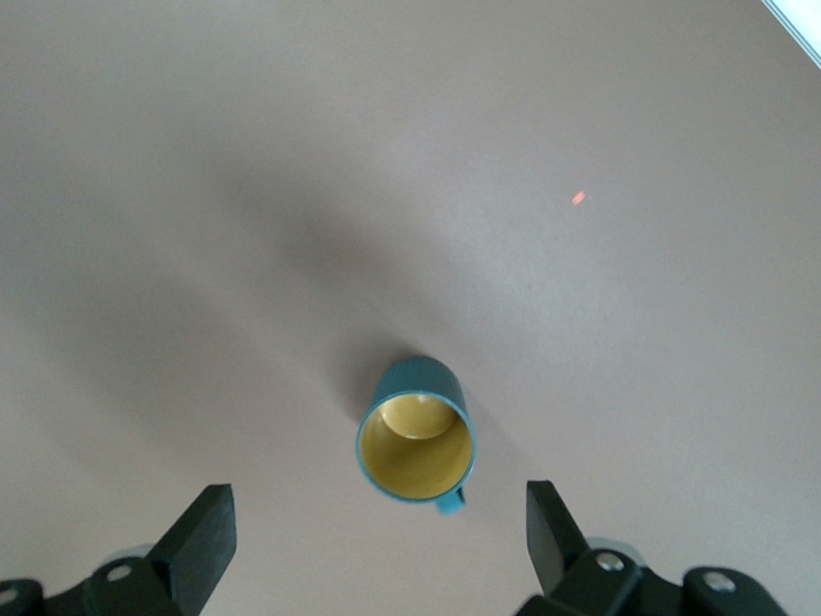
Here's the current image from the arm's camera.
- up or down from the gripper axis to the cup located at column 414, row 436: down
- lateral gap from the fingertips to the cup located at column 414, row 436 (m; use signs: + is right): +0.014
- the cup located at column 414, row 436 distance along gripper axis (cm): 24.4
